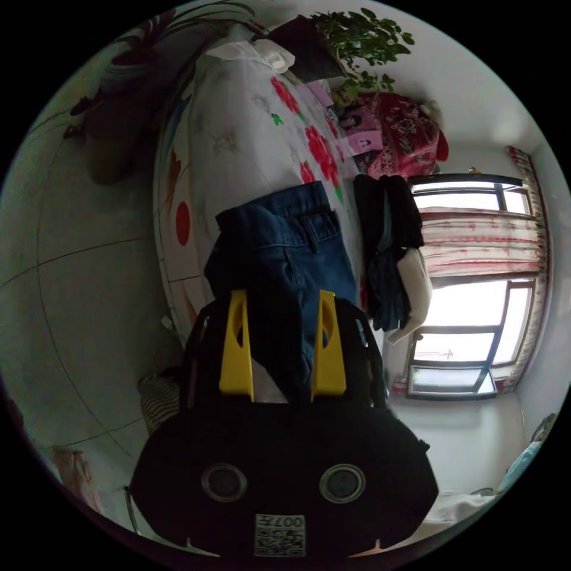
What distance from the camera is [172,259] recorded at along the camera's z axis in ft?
1.248

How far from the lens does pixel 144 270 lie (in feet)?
2.056

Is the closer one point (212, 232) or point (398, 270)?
point (212, 232)

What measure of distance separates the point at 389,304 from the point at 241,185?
74.1 centimetres

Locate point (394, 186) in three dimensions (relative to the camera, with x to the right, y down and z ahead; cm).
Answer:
(46.2, -45.7, 55.9)

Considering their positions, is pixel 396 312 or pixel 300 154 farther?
pixel 396 312

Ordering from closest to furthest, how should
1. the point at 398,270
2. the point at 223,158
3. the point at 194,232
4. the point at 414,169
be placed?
the point at 223,158
the point at 194,232
the point at 398,270
the point at 414,169

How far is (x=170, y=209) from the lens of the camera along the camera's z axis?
32.9cm

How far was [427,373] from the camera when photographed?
196.0 cm

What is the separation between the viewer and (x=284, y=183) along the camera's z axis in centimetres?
22.3

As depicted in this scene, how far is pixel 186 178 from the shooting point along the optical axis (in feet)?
0.789

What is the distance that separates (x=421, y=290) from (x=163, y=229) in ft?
3.164

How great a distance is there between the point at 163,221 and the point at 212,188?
0.345 meters

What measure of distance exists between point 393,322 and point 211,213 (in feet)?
2.604

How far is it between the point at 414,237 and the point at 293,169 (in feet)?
2.263

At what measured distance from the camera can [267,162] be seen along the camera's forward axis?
0.624 feet

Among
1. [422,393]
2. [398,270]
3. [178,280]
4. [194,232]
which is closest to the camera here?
[194,232]

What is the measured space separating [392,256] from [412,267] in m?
0.101

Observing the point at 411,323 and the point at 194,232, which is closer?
the point at 194,232

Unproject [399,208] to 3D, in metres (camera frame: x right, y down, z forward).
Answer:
(0.487, -0.362, 0.585)

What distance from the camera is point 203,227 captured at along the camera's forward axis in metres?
0.210

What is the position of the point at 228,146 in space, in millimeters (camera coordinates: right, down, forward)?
(-80, -192, 163)

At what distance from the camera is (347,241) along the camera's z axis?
497 mm
